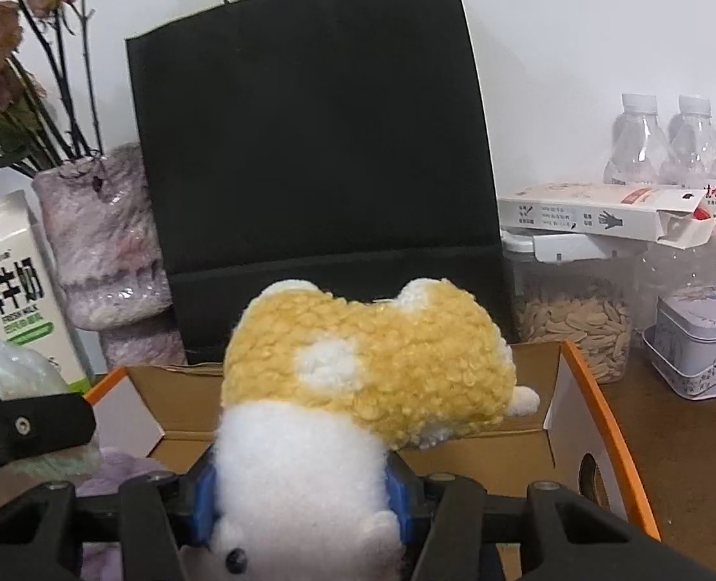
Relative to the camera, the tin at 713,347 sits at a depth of 0.286 m.
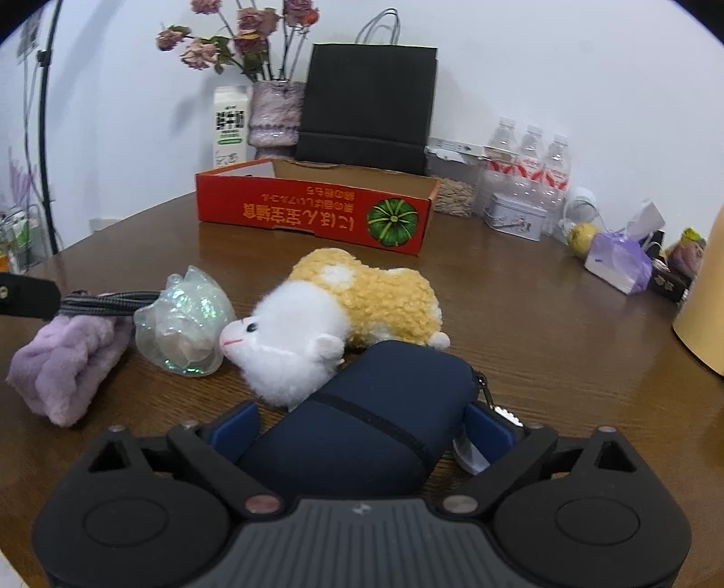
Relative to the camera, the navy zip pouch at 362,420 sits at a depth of 0.115 m.
